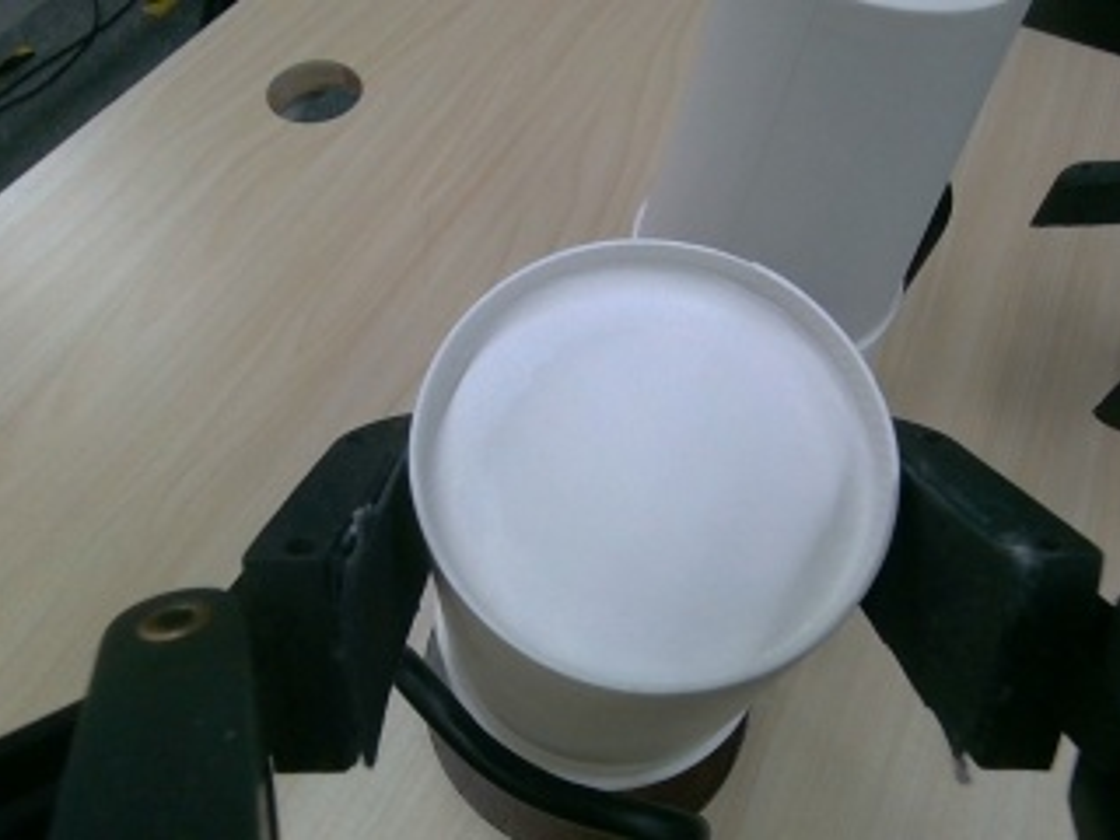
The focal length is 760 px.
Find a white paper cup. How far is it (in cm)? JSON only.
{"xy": [652, 456], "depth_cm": 8.6}
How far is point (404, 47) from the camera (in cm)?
41.4
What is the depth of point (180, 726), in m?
0.054
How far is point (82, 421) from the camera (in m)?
0.299
